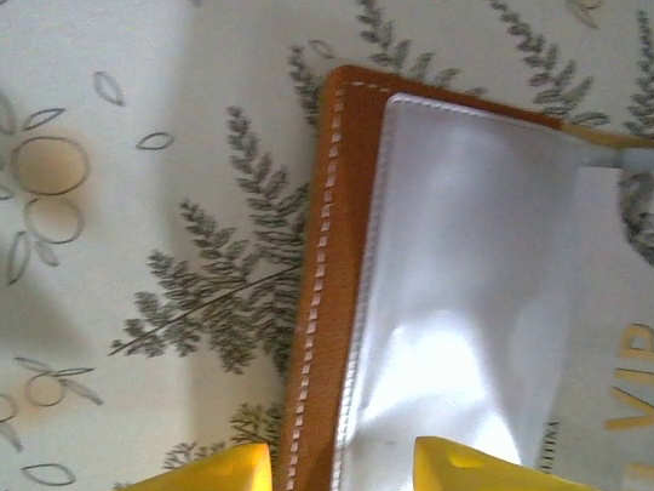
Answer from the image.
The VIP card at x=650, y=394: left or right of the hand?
right

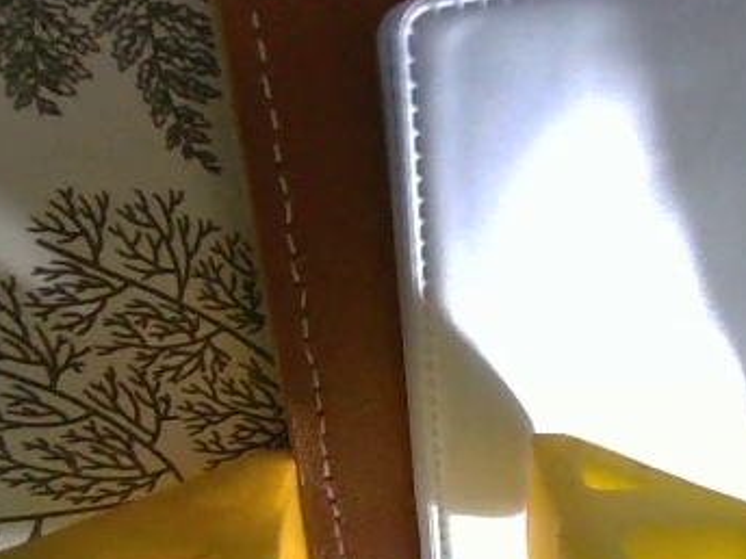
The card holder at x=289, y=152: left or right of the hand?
left

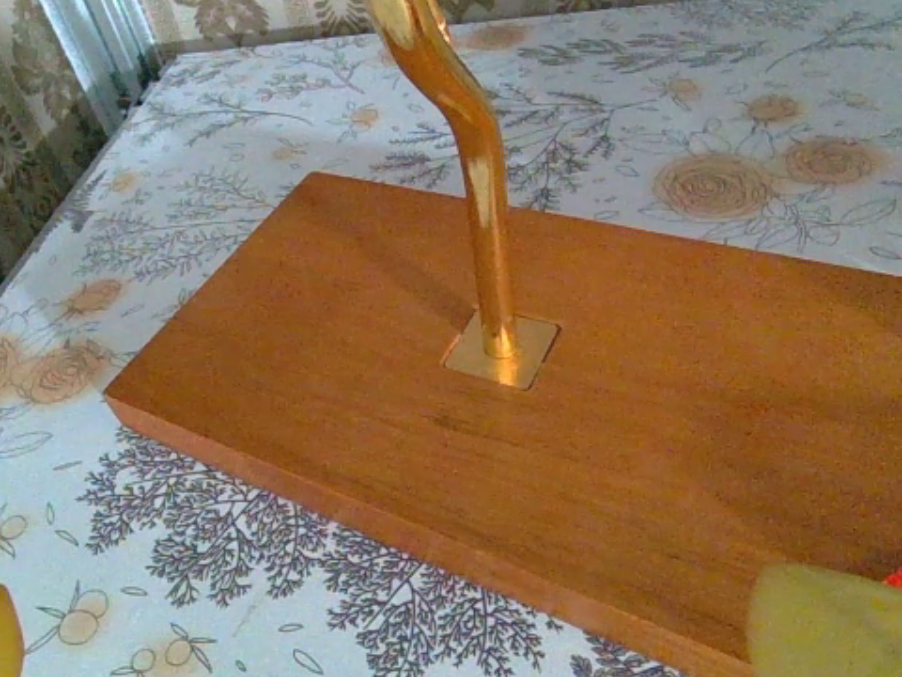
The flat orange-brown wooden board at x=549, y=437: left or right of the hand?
right

